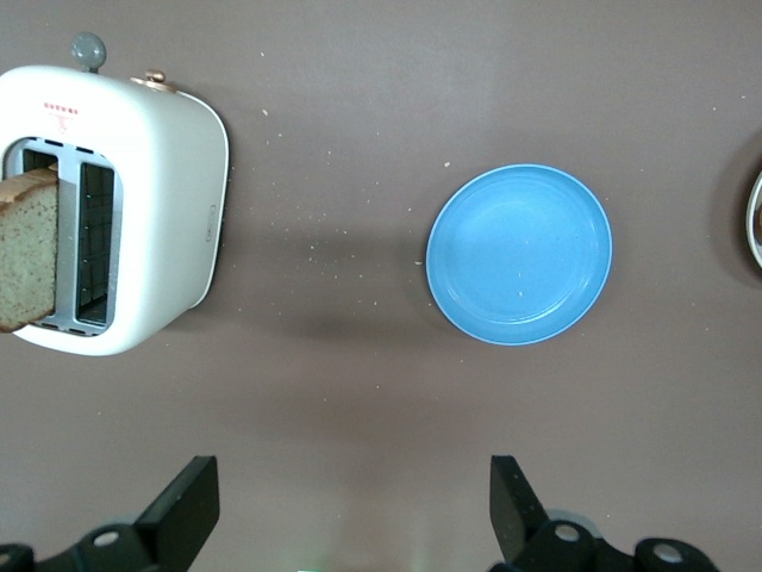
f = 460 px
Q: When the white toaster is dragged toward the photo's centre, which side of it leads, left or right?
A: right
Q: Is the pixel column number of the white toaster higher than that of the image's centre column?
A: no
